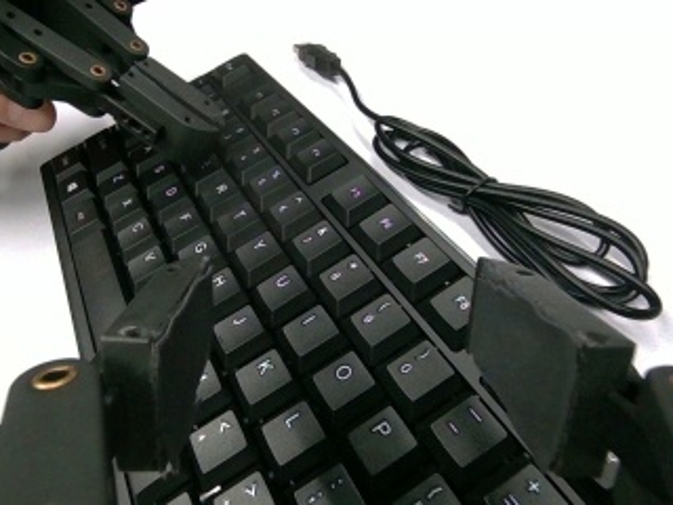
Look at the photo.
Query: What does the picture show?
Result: A black keyboard and its coiled cable lie on a white surface, with gripper jaws in the foreground and another black gripper reaching over the keys at the upper left.
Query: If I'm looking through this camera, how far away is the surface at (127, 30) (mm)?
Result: 186
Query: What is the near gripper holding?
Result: Nothing; its jaws are open above the keyboard.
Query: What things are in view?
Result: Keyboard, coiled cable with plug, two black grippers, part of a hand, white surface.
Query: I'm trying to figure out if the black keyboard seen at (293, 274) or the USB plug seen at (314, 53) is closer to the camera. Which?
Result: black keyboard
